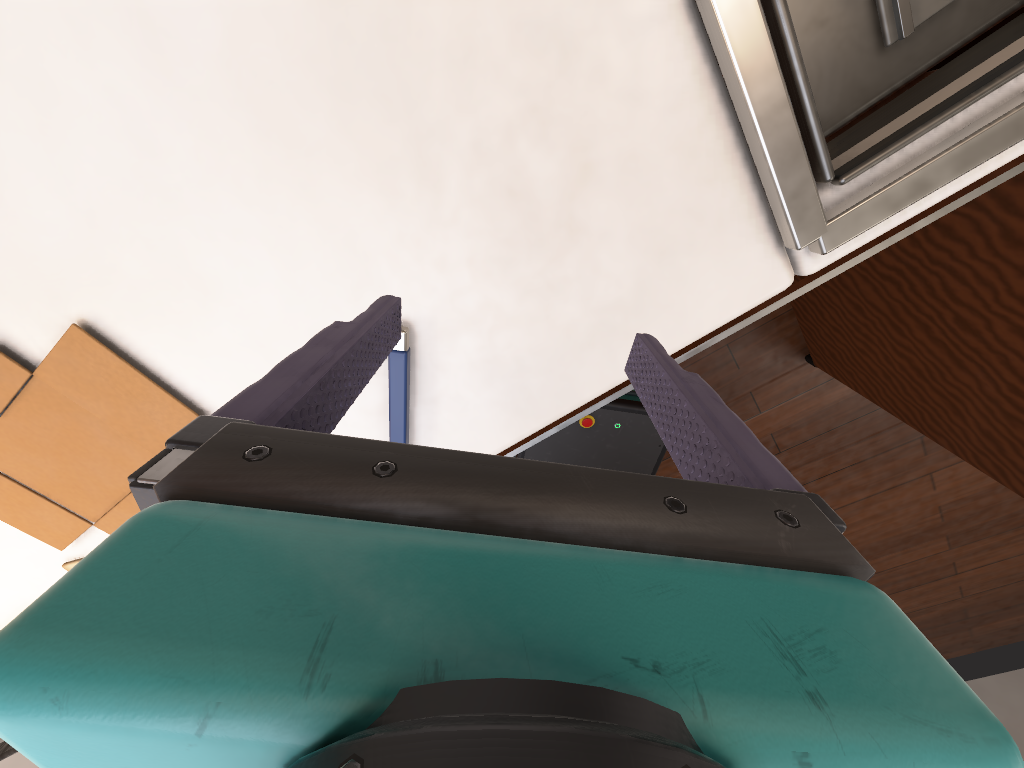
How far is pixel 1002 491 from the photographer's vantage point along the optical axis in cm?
161.6

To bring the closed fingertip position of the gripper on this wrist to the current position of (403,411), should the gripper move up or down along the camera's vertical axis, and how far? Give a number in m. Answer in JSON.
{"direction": "down", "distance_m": 0.055}

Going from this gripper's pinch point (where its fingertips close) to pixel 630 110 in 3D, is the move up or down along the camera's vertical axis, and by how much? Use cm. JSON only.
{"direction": "up", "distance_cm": 16.7}

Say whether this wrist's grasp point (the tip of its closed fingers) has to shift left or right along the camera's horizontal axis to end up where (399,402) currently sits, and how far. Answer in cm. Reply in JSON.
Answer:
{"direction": "left", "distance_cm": 11.5}

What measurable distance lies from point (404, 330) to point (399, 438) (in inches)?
4.76

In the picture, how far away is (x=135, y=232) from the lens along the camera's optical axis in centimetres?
30.8

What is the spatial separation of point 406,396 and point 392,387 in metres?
0.02

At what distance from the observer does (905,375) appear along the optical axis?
0.86 meters

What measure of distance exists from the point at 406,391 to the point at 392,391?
0.01 m

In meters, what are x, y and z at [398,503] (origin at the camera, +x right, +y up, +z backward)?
(-0.020, -0.021, -0.065)

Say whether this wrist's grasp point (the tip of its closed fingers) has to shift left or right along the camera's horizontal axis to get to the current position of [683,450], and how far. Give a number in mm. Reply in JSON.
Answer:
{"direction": "right", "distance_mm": 62}

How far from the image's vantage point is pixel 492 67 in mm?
252

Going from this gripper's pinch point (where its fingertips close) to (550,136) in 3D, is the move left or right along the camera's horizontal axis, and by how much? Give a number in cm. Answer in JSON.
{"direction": "right", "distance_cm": 2.5}

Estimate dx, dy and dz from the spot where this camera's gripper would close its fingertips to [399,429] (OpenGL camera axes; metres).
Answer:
(-0.120, -0.074, -0.176)

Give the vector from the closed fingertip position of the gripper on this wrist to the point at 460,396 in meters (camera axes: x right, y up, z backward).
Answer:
(-0.056, -0.040, -0.174)

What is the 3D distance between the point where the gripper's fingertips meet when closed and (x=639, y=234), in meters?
0.17

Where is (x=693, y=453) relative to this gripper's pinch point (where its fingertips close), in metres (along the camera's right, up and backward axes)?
(0.062, -0.052, 0.073)

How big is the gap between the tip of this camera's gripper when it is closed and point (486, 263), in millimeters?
135

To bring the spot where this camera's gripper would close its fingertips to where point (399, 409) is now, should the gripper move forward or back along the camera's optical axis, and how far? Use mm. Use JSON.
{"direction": "forward", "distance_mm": 164}

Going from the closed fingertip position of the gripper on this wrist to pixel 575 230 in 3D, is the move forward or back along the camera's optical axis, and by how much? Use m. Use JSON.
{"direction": "forward", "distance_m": 0.095}
